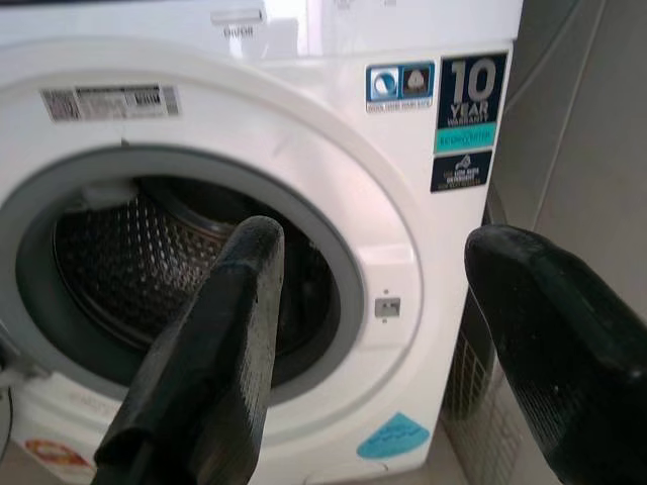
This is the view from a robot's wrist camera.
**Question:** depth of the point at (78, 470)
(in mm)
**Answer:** 564 millimeters

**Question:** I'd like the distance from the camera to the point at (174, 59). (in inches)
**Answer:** 10.3 inches

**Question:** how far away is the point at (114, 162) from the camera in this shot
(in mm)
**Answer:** 309 millimeters

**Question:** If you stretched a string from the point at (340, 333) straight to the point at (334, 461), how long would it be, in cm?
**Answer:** 25.1 centimeters

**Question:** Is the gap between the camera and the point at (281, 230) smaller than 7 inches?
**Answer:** yes

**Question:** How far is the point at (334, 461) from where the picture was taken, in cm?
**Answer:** 56.8 centimeters

